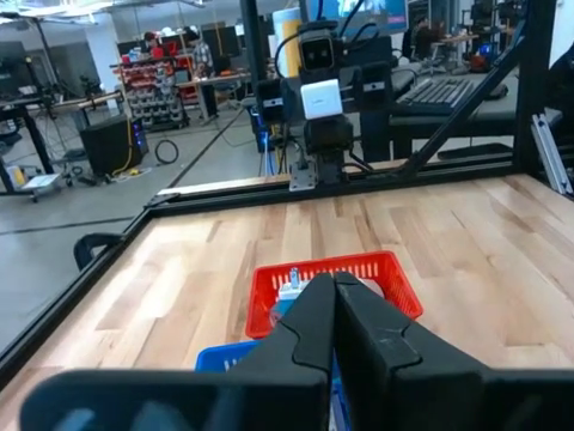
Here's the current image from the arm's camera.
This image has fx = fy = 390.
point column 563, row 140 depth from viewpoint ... 0.781 m
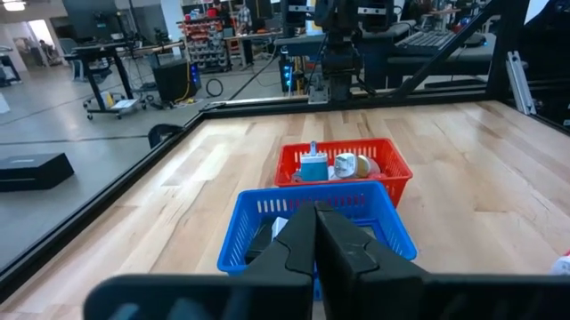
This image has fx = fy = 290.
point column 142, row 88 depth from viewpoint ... 4.624 m
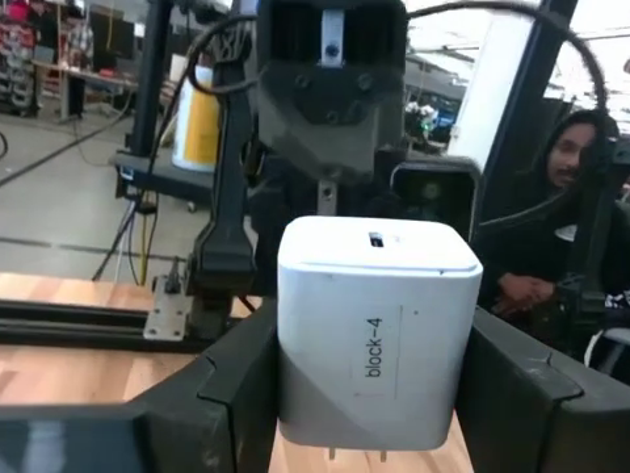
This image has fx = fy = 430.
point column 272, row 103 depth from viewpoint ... 0.165 m
